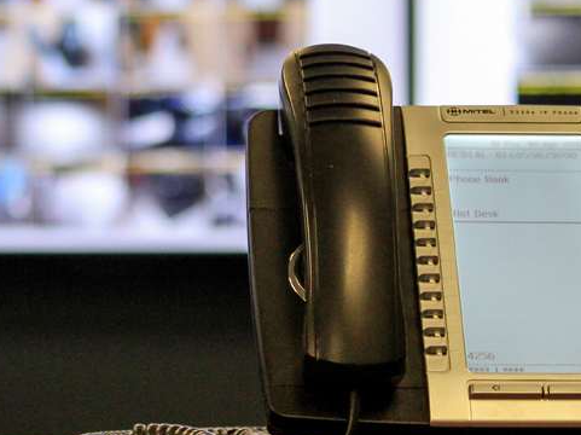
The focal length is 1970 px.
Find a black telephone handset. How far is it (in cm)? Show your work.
Pixel: (347, 209)
Edges: (332, 45), (361, 381)
Size in pixels = √((361 − 332)² + (381 − 45)²) = 337 px
Real size ≈ 16.2 cm
Depth = focal length × real size / size in pixels = 1970 × 16.2 / 337 = 94.7 cm
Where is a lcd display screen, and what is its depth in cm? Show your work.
Pixel: (528, 253)
Edges: (505, 134), (551, 372)
Size in pixels = √((551 − 505)² + (372 − 134)²) = 242 px
Real size ≈ 12.1 cm
Depth = focal length × real size / size in pixels = 1970 × 12.1 / 242 = 98.5 cm
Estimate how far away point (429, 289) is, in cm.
96.3
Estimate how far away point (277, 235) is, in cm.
96.8
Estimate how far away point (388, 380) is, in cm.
92.2
